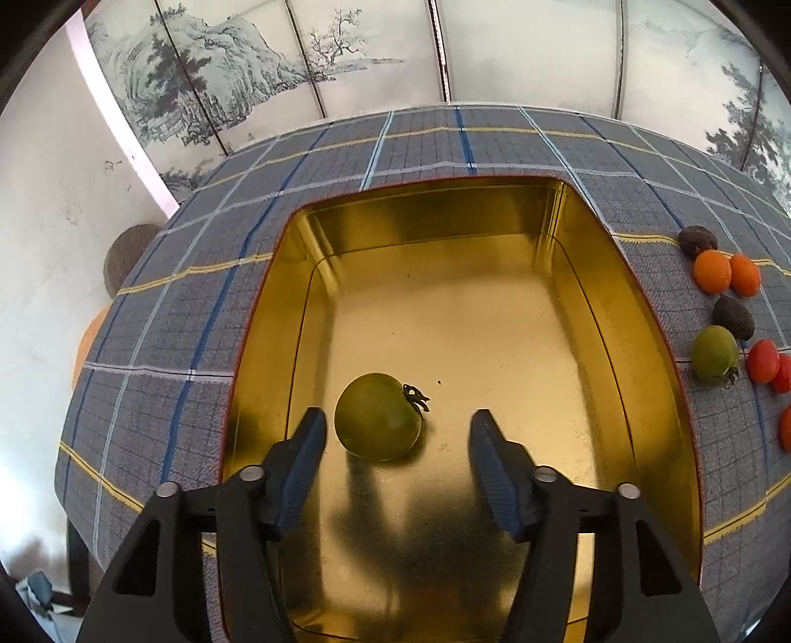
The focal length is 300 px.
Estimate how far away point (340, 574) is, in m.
0.105
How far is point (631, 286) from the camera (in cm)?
10.6
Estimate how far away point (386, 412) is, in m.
0.114
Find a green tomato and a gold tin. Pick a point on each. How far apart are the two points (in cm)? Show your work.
Green tomato: at (378, 417), depth ≈ 11.3 cm
Gold tin: at (628, 277), depth ≈ 10.7 cm
Difference in the image plane ≈ 12.6 cm
Depth difference = 11.3 − 10.7 = 0.6 cm
Distance = √(difference in the image plane² + depth difference²) = √(12.6² + 0.6²) = 12.6 cm
